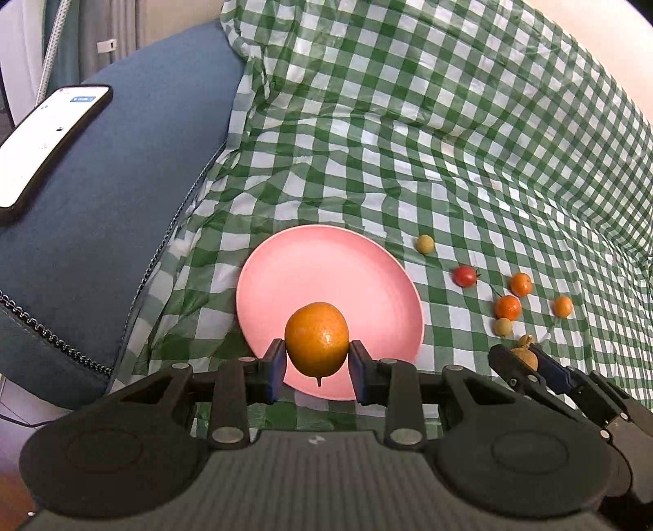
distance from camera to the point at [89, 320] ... 16.8 cm
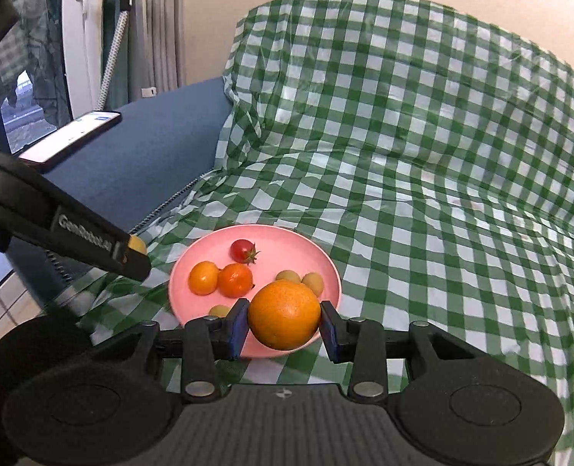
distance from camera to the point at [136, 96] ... 75.1 cm
